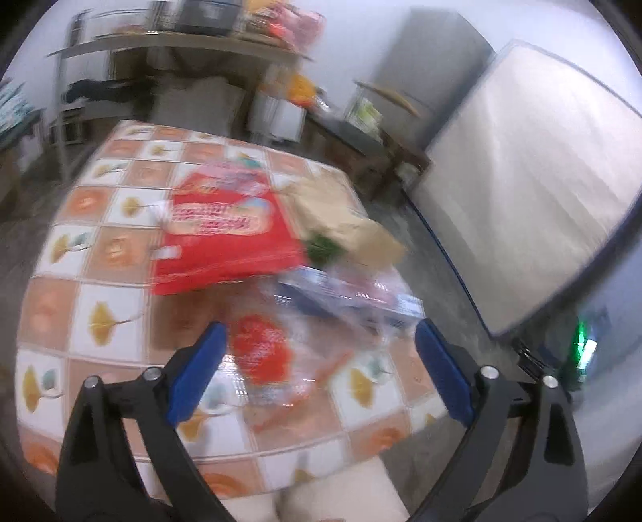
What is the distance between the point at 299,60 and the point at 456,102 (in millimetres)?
1528

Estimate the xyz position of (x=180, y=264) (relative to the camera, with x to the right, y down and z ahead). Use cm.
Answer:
(-12.6, 0.7, 19.3)

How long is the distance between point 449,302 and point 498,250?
0.47 m

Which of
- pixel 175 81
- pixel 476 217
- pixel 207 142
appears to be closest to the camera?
pixel 207 142

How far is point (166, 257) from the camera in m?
0.20

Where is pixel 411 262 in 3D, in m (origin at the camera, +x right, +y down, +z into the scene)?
(0.518, 0.036, 1.389)

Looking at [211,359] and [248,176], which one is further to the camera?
[248,176]

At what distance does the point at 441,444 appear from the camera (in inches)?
27.34

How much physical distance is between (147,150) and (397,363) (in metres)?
0.63

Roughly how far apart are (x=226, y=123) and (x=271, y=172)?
1.12 metres

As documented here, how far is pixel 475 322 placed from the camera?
128.2cm

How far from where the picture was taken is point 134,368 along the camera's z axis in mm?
181

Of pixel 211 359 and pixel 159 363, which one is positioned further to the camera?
pixel 159 363

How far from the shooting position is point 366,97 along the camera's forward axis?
1934 millimetres

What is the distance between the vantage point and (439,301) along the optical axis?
1268mm

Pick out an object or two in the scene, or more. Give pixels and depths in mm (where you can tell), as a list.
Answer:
- table (100, 289)
- blue-and-white box (355, 300): 294 mm
- large red bag (225, 229): 226 mm

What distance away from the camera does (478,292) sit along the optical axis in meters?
1.35

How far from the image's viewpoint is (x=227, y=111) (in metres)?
1.25
